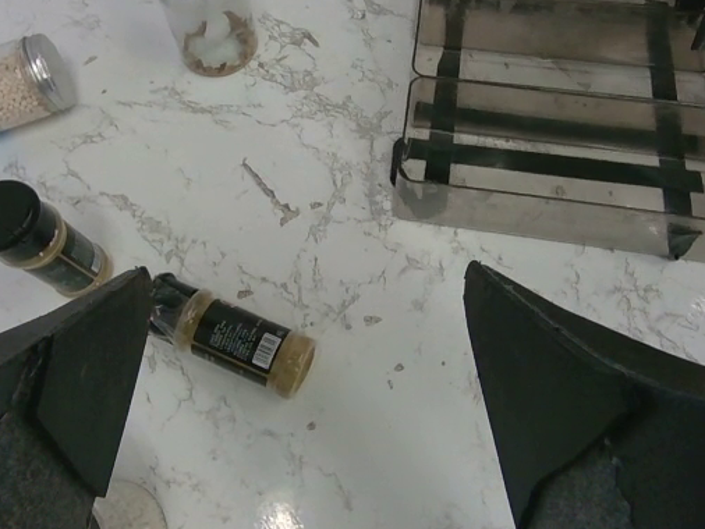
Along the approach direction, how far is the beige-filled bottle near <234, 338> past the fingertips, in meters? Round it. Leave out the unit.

0.06

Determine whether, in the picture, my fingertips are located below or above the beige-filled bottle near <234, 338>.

above

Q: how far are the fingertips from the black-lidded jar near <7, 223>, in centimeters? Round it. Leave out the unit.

20

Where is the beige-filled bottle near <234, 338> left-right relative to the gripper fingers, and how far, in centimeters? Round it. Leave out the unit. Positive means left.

4

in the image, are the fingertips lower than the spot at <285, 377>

no

